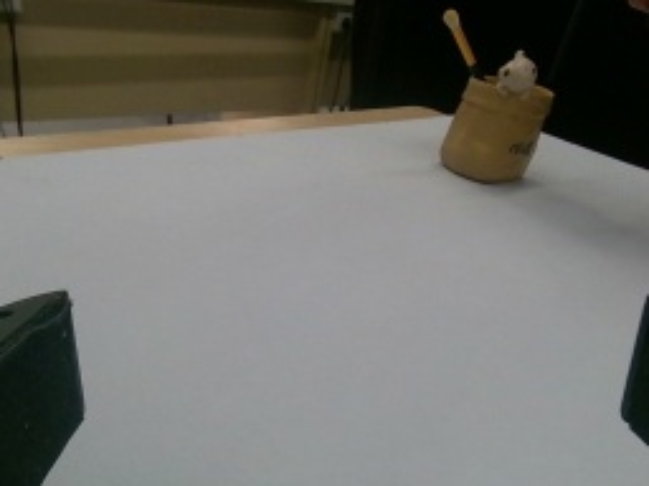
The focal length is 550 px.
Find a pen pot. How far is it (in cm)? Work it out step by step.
Position in the image: (493, 132)
Endpoints: (477, 177), (508, 94)
Apparent span = sqrt((508 - 477)**2 + (177 - 94)**2) = 89 px
Real span ~ 7.0 cm
Distance from the camera = focal length * real span / apparent span = 550 * 7.0 / 89 = 43.3 cm
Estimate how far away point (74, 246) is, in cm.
29.1
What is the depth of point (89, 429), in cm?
19.2
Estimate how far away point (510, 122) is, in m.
0.452
